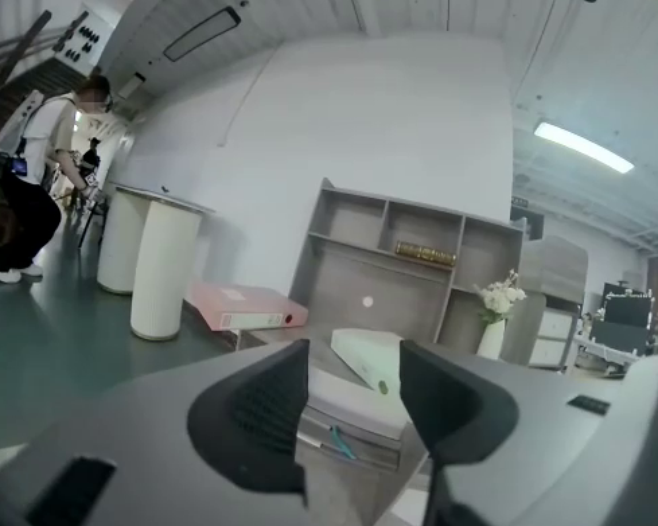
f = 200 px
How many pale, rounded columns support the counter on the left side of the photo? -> Two
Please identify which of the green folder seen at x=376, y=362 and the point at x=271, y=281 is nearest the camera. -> The green folder seen at x=376, y=362 is in front.
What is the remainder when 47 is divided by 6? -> Five
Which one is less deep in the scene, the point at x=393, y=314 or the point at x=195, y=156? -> the point at x=393, y=314
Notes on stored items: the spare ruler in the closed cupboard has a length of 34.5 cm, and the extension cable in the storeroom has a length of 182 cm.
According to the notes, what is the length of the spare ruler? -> The spare ruler has a length of 34.5 cm.
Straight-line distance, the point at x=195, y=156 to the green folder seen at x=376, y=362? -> About 202.6 cm, straight-line.
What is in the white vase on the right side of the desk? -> White flowers
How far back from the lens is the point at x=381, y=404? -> I'd estimate 81.2 cm.
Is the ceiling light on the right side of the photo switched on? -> Yes, it is lit
